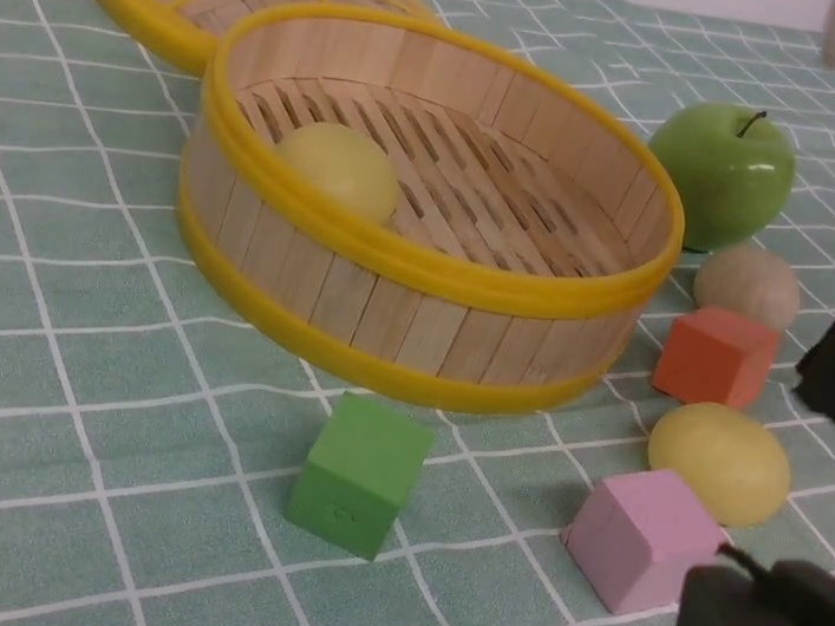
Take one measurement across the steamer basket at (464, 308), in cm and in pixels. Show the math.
Actual size: about 19.6 cm
Edges: (202, 103), (635, 320)
Apparent size = sqrt((635 - 202)^2 + (320 - 103)^2) = 484 px
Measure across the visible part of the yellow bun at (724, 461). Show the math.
Actual size: about 5.3 cm
Edges: (667, 415), (780, 506)
Apparent size = sqrt((780 - 667)^2 + (506 - 415)^2) = 145 px
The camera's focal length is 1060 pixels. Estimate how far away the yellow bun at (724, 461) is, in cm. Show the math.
Distance = focal length * actual size / apparent size = 1060 * 5.3 / 145 = 38.7 cm
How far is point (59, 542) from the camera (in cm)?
31.7
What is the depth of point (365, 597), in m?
0.340
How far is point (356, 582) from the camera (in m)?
0.342
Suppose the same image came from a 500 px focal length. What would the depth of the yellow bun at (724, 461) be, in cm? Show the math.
Distance = focal length * actual size / apparent size = 500 * 5.3 / 145 = 18.3 cm
